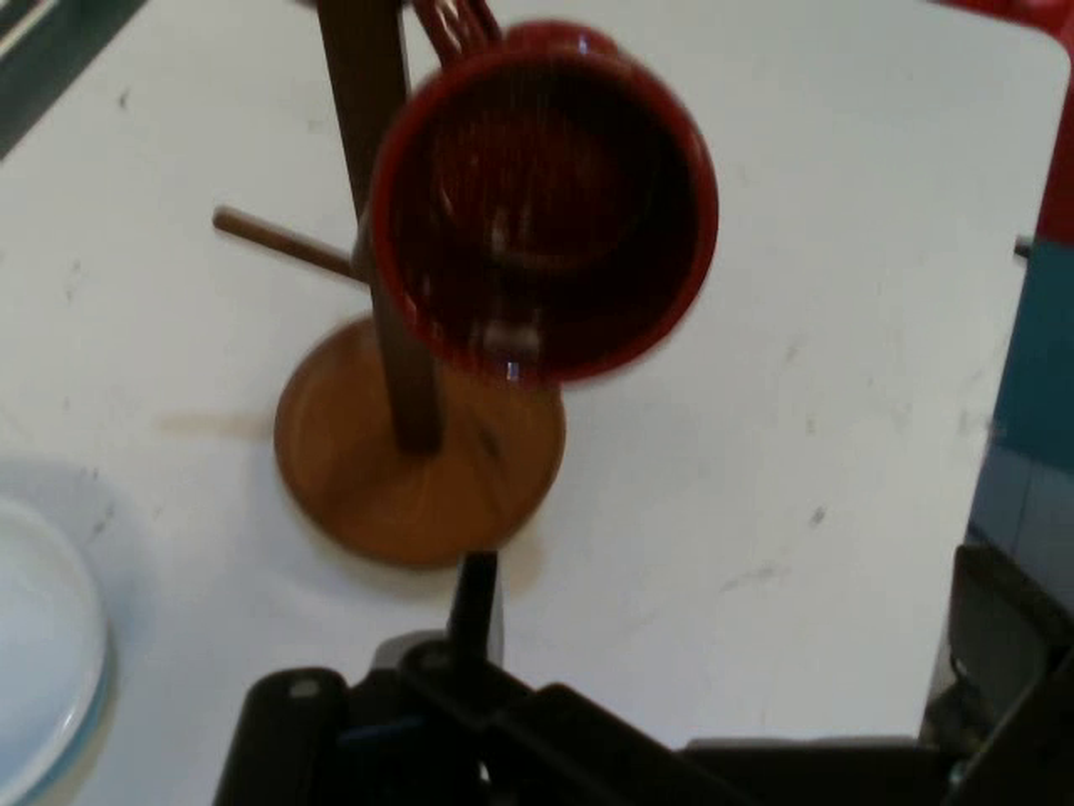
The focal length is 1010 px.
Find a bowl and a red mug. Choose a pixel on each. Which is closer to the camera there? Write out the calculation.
Bowl: at (42, 647), depth ≈ 46.9 cm
Red mug: at (541, 202), depth ≈ 35.7 cm
Depths: 35.7 < 46.9
Answer: red mug
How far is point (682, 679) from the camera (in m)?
0.471
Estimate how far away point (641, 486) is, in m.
0.522
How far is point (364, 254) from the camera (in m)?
0.367
